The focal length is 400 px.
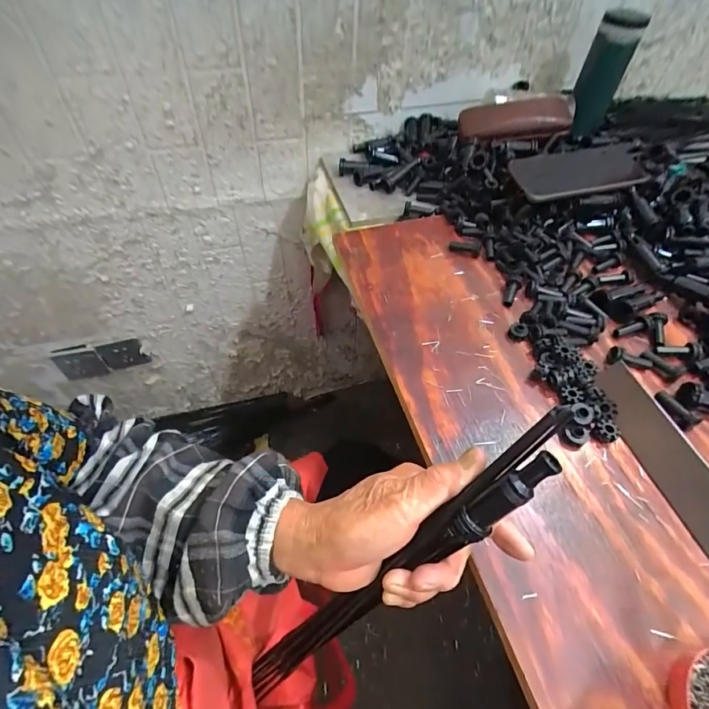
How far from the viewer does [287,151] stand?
2.164 feet

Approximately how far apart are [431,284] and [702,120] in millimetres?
720

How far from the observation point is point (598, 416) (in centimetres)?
34.9

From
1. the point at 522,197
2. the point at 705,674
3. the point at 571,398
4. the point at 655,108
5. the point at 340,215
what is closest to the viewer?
the point at 705,674

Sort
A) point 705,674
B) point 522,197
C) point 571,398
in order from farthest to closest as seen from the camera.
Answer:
1. point 522,197
2. point 571,398
3. point 705,674

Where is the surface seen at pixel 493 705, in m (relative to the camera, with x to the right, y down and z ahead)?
(0.286, 0.720, 0.824)

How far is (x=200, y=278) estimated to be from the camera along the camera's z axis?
2.646 feet

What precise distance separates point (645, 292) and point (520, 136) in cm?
29.5

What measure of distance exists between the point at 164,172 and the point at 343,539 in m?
0.619

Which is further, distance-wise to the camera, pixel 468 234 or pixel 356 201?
pixel 356 201

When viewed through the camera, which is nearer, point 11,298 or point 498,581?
point 498,581

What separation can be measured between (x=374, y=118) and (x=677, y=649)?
0.739 meters

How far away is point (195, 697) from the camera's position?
0.281m

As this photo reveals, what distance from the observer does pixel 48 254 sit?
666 millimetres

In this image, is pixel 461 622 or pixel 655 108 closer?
pixel 655 108

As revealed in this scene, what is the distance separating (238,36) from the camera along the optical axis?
522mm

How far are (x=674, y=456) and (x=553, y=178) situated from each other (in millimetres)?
401

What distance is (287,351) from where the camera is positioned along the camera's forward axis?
42.93 inches

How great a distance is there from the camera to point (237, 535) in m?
0.253

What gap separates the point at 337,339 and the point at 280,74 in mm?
632

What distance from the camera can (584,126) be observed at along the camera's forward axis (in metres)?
0.684

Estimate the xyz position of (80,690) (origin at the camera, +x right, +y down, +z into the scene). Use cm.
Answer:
(-12.7, 15.5, 18.6)

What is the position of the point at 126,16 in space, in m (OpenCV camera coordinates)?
(-0.267, -0.395, 0.469)
